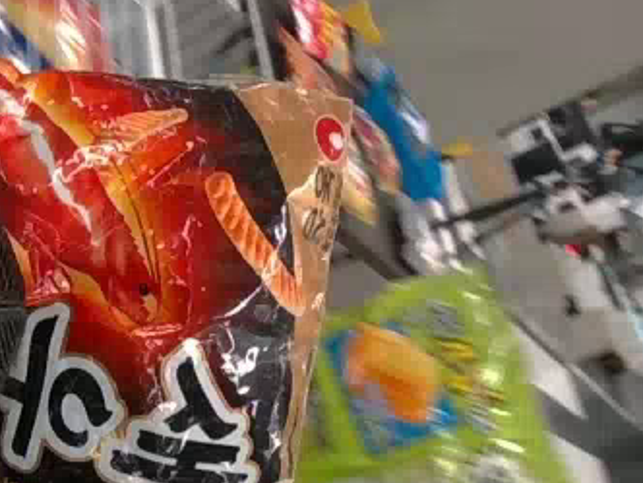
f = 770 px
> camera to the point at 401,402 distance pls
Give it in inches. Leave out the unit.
14.6
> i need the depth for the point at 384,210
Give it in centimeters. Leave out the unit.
160.7
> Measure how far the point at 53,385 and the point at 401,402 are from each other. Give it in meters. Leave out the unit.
0.230
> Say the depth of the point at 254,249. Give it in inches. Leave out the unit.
7.5
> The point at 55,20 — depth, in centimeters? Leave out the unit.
54.9
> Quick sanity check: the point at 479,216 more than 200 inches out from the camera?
No
